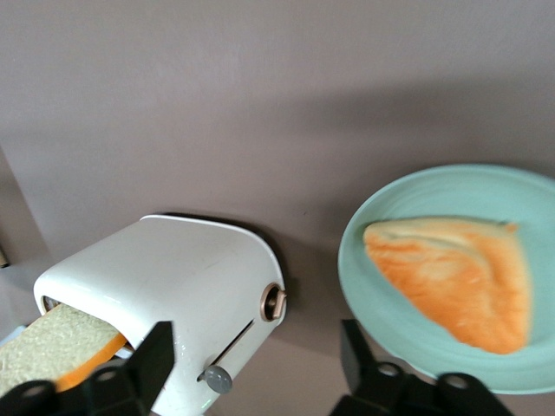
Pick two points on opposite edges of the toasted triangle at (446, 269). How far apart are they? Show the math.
True size ≈ 8.4 cm
Opposite edges: (444, 328), (449, 218)
Size in the image = √((449 - 444)² + (328 - 218)²) = 110 px
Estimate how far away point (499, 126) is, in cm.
22.5
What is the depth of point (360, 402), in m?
0.078
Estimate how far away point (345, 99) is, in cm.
27.1
